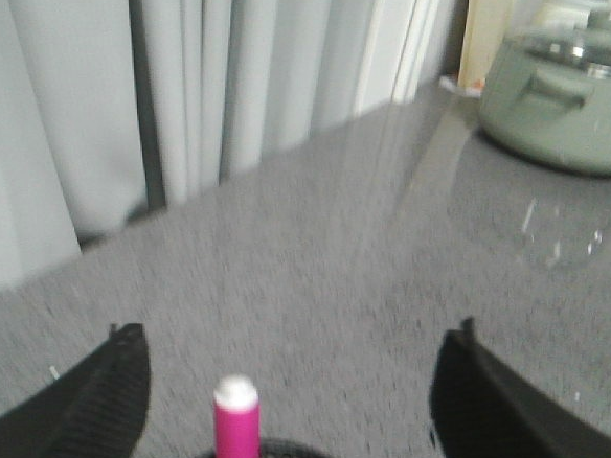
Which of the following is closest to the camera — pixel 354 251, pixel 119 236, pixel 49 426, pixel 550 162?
pixel 49 426

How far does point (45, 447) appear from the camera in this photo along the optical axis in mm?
69

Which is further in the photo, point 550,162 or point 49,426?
point 550,162

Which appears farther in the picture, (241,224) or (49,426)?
(241,224)

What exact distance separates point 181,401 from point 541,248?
0.400 metres

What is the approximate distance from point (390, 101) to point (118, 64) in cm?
54.3

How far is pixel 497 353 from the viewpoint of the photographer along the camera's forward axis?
39.7 centimetres

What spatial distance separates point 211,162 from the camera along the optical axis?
1.870ft

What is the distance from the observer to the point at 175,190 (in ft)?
1.700

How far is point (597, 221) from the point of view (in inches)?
24.13

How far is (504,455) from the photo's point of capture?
0.087 m

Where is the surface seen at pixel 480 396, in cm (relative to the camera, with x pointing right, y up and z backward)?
(3.1, -3.0, -9.5)

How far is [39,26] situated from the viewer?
1.170ft

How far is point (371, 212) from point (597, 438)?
18.84 inches

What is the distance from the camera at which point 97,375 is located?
0.088m

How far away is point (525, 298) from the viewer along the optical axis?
46.4cm

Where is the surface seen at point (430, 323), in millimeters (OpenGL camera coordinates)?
(99, -75, -414)

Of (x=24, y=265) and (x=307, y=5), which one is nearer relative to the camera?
(x=24, y=265)

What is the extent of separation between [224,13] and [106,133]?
6.42 inches

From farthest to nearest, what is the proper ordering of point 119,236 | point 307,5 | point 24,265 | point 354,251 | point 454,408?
point 307,5
point 354,251
point 119,236
point 24,265
point 454,408

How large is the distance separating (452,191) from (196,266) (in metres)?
0.339

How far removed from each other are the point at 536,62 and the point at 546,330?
391mm

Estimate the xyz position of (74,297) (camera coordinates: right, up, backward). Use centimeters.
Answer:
(-16.5, -4.9, -37.1)
